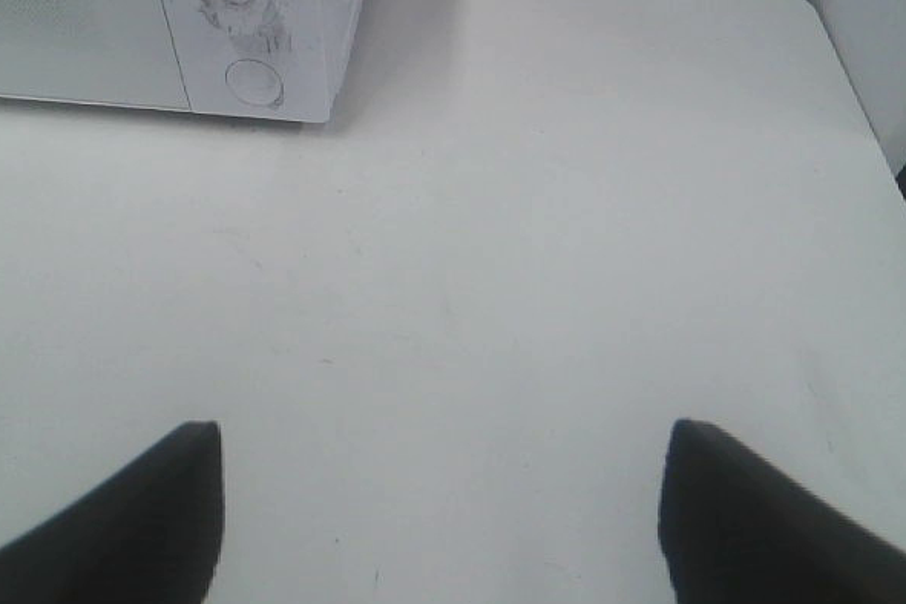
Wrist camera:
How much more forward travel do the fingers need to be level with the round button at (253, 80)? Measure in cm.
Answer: 40.6
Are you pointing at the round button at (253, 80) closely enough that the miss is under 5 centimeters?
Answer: no
